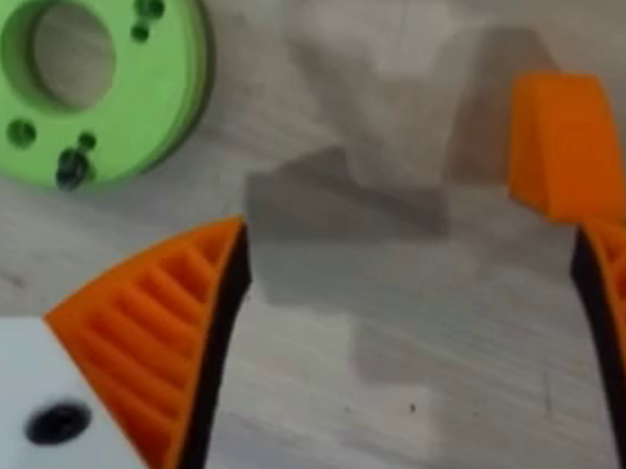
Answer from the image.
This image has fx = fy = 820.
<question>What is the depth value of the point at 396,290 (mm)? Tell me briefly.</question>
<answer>Depth: 301 mm.</answer>
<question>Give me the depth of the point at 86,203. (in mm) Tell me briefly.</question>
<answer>304 mm, roughly.</answer>
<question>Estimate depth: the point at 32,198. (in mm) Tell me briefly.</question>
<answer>Around 306 mm.</answer>
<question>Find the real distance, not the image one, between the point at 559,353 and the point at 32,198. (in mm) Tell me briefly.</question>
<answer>Roughly 200 mm in a straight line.</answer>
